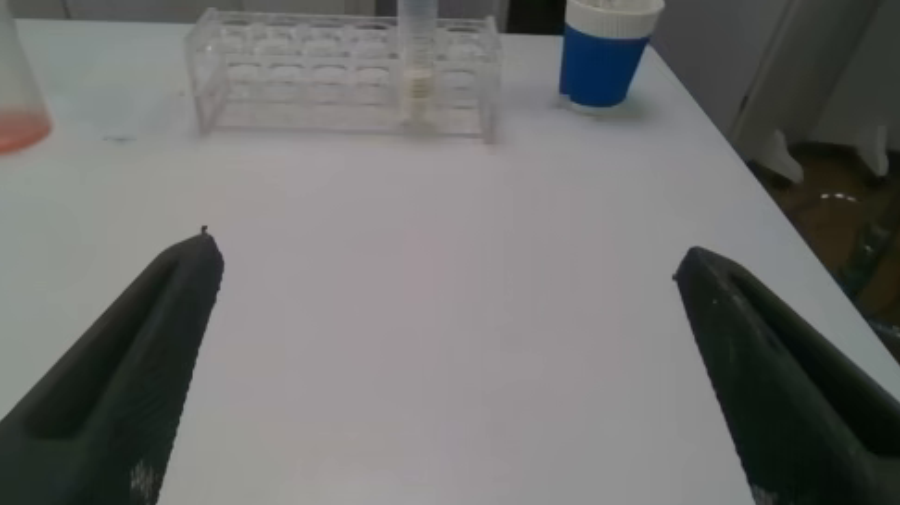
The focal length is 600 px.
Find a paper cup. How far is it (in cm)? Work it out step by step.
Position in the image: (608, 32)
Edges: (563, 44), (644, 51)
Apparent span = √((644 − 563)² + (51 − 44)²) = 81 px
True span ≈ 6.6 cm
Distance = focal length × true span ÷ apparent span = 600 × 6.6 ÷ 81 = 48.9 cm
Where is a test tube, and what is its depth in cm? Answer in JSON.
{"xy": [413, 0], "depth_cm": 43.5}
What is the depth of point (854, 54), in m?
1.660
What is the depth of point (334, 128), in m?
0.486
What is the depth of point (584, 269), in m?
0.369
